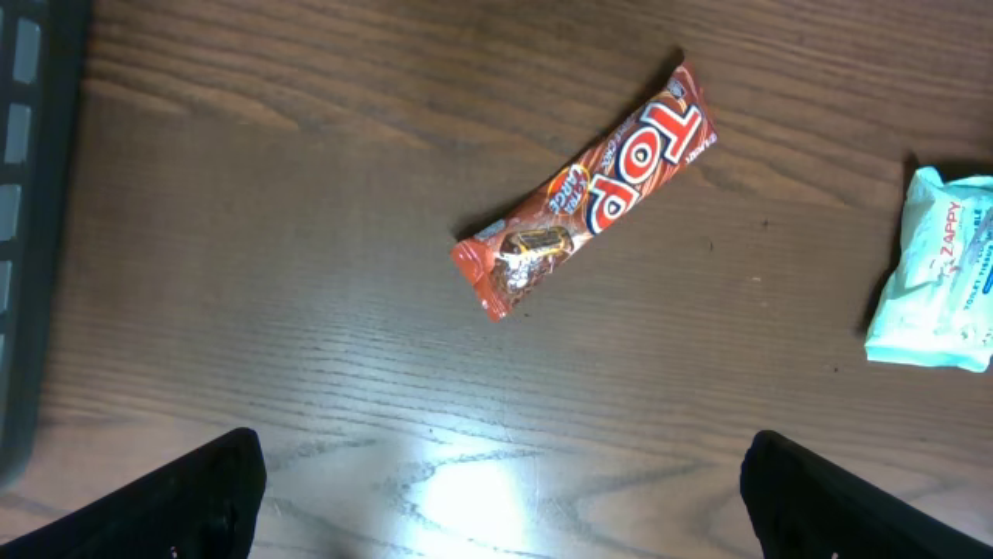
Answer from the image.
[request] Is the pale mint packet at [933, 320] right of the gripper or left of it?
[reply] Right
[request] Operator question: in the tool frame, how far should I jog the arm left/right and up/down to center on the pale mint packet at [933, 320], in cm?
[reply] 28.1 centimeters to the right, then 9.3 centimeters down
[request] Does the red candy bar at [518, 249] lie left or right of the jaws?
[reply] Right
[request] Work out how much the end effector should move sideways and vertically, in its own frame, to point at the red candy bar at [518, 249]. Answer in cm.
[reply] 1.0 centimeters to the right, then 3.6 centimeters down
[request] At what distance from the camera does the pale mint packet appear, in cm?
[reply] About 32.3 centimeters
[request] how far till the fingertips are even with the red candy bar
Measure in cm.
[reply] About 19.0 centimeters
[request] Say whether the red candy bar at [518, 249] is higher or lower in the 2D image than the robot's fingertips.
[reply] Higher
